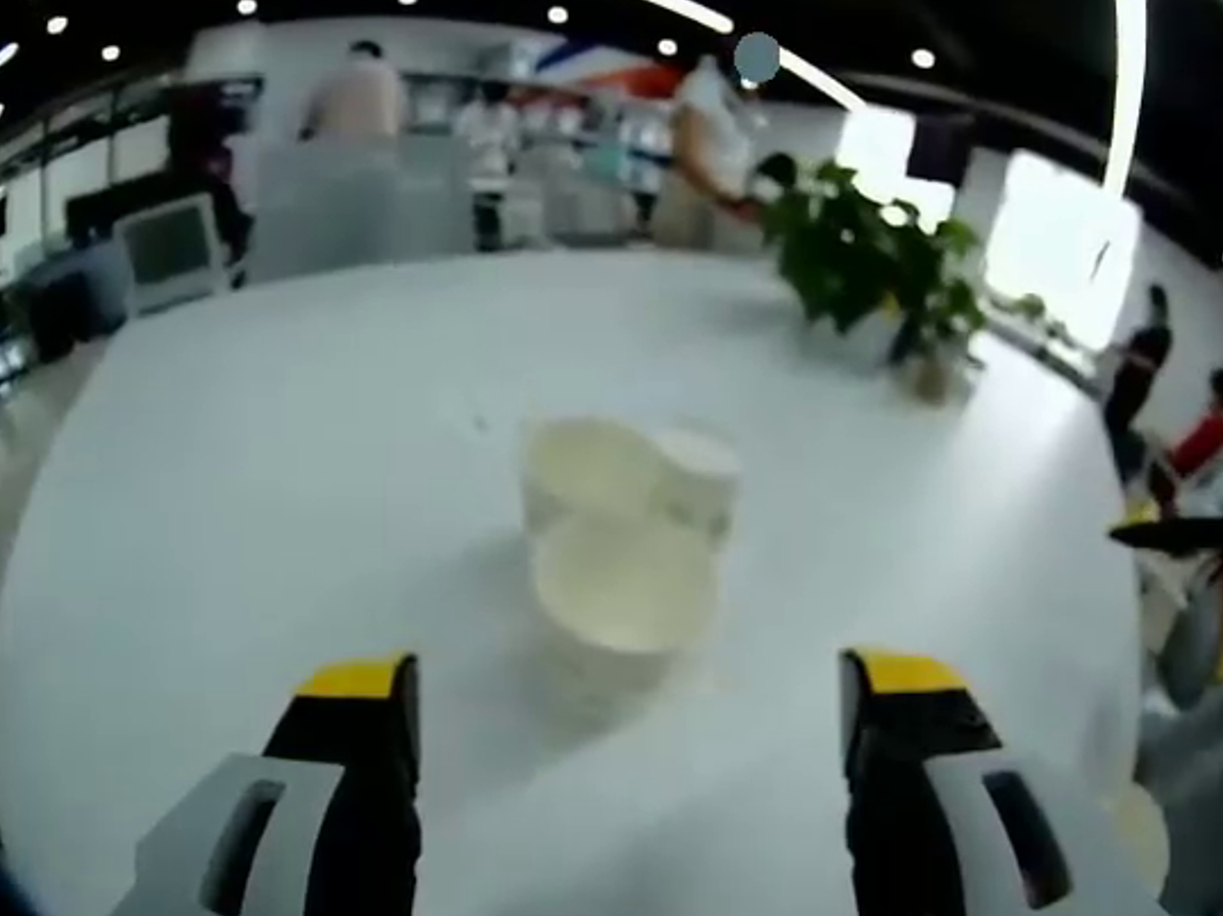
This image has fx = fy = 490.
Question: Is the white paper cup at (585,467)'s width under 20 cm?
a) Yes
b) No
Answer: a)

